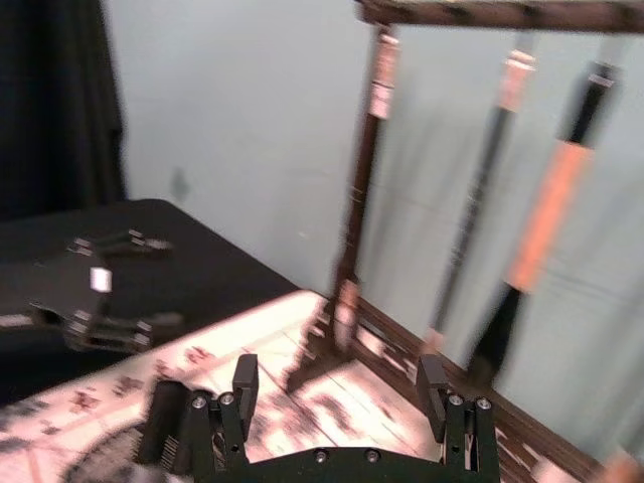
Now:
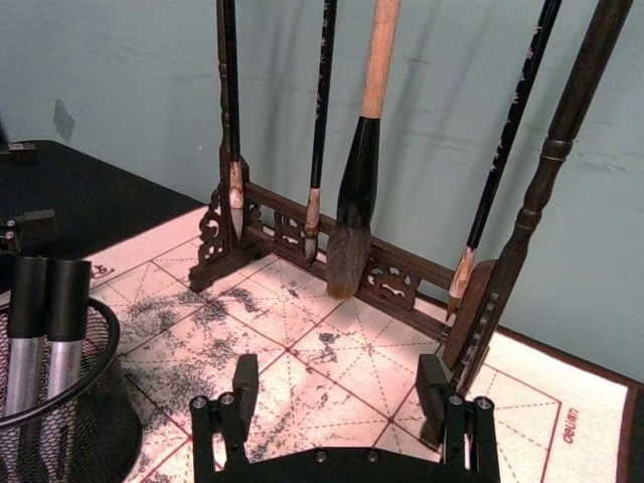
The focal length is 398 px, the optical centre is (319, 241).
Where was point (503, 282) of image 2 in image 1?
out of view
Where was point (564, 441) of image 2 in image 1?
out of view
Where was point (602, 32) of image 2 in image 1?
out of view
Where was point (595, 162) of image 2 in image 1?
out of view
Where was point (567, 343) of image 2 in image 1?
out of view
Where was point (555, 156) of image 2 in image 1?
out of view
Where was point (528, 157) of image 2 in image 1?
out of view
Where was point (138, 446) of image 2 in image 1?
out of view
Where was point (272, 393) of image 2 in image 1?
out of view
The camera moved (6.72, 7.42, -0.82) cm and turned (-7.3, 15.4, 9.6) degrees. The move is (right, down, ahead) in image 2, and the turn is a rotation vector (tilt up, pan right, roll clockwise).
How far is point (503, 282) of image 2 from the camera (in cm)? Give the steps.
Match in image 1: out of view, so can't triangulate
Depth by eye ≈ 23.8 cm
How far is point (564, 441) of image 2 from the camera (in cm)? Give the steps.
Match in image 1: out of view, so can't triangulate
Depth by eye ≈ 28.0 cm
